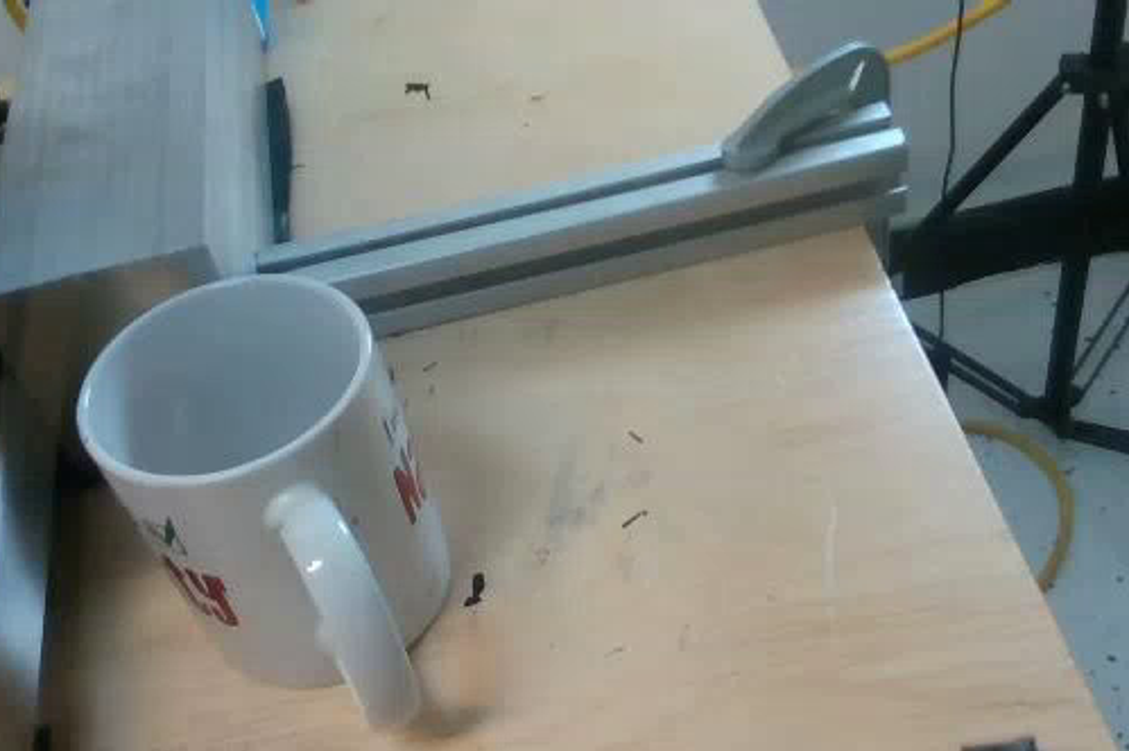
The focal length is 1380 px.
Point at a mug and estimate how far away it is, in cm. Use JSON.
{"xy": [254, 476], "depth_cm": 34.4}
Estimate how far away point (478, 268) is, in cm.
49.6
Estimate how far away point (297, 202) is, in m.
0.580
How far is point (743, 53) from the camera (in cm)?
59.6
